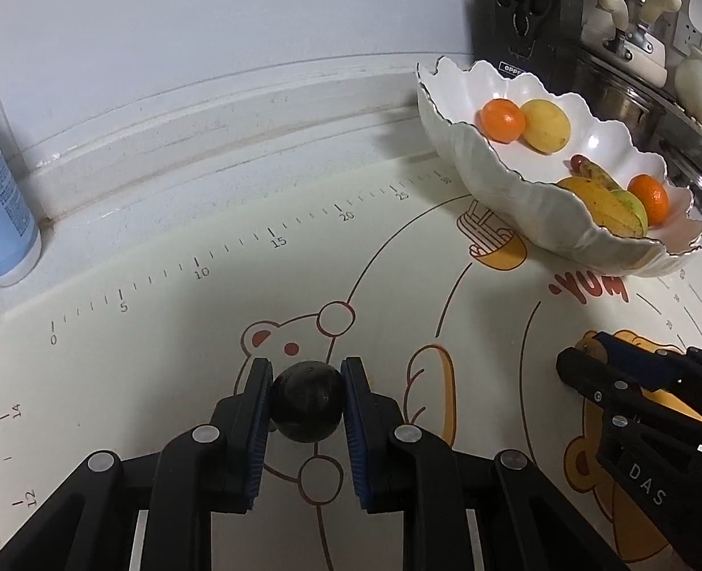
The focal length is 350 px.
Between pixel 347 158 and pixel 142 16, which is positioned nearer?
pixel 142 16

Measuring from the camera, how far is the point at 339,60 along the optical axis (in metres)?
0.295

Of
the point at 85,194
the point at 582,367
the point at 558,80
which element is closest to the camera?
the point at 582,367

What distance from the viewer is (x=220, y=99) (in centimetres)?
24.6

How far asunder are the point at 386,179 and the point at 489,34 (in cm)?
29.9

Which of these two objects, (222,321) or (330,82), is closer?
(222,321)

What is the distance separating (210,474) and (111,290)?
15.6cm

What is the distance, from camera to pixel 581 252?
17.7 centimetres

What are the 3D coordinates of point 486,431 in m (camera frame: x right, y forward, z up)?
(0.064, 0.144, -0.066)

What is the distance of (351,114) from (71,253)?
0.288 metres

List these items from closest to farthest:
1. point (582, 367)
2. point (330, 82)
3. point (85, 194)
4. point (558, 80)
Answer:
point (582, 367) < point (85, 194) < point (330, 82) < point (558, 80)

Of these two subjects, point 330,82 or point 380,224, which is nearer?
point 380,224

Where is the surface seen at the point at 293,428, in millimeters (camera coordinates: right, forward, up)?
(-18, 107, -46)

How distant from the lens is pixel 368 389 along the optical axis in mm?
97

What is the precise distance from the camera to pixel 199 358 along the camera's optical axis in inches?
6.01

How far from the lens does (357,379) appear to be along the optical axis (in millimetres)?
102

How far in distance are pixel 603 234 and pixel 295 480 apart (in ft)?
0.626

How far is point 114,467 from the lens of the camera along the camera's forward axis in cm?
5.6

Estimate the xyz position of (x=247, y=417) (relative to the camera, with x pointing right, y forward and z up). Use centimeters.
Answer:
(-2.5, 8.1, -3.3)

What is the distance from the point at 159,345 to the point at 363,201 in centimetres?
16.0

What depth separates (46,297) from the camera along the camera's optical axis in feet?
0.521

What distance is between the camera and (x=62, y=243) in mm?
189

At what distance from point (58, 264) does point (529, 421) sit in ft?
0.973
